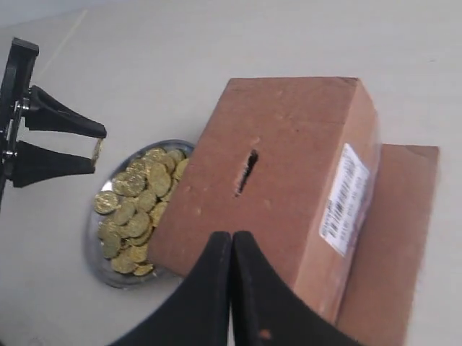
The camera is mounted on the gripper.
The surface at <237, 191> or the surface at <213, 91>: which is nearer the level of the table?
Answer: The surface at <213, 91>.
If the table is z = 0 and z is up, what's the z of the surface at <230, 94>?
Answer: 109 millimetres.
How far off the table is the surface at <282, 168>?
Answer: 109 millimetres.
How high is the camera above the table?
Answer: 335 millimetres.
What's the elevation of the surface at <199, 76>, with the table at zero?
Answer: 0 millimetres.
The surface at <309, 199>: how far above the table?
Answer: 110 millimetres.
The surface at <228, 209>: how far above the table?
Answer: 109 millimetres.
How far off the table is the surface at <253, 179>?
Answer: 109 millimetres.
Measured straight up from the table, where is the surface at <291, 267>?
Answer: 110 millimetres.
